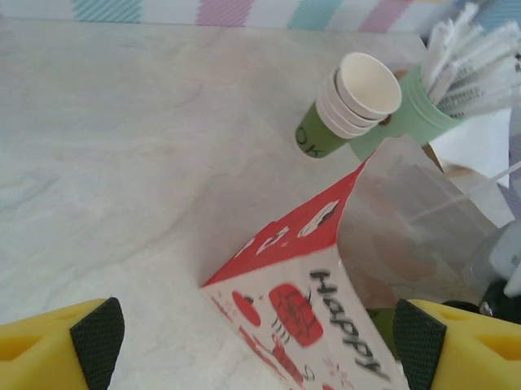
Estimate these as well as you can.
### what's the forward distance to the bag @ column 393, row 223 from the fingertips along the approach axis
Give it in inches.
5.8 in.

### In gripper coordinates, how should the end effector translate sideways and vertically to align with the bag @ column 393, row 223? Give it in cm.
Move 10.8 cm right and 5.7 cm down.

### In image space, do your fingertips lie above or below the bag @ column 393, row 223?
The fingertips appear below the bag @ column 393, row 223 in the picture.

